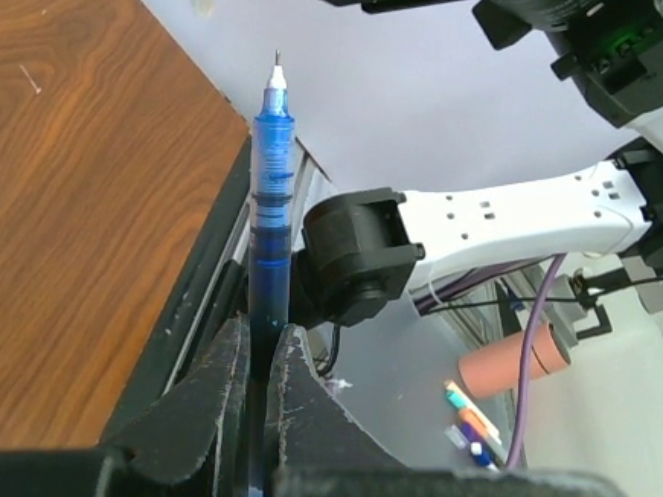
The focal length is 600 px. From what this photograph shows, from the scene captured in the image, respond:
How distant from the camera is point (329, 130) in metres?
0.727

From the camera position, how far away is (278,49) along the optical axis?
0.672 m

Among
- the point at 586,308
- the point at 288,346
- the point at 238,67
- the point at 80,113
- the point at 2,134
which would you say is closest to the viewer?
the point at 288,346

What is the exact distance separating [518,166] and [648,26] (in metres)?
0.491

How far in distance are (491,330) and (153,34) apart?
75.8cm

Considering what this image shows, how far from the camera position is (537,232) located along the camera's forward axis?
448 millimetres

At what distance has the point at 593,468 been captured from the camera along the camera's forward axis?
2.447 meters

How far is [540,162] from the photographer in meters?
0.729

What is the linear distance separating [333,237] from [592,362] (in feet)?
8.909

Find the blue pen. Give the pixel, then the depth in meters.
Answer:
(269, 212), 0.132 meters

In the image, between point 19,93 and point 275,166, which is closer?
point 275,166

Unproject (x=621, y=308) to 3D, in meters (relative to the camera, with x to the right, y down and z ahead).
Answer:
(1.387, 0.288, 2.924)

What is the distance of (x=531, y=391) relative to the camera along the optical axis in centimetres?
288.9

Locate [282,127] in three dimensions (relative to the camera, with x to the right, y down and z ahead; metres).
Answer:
(-0.011, -0.026, 0.127)

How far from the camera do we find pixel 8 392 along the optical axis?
0.302m

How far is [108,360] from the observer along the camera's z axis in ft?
1.199

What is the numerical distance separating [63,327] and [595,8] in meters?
0.325

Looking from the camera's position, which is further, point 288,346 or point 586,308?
point 586,308
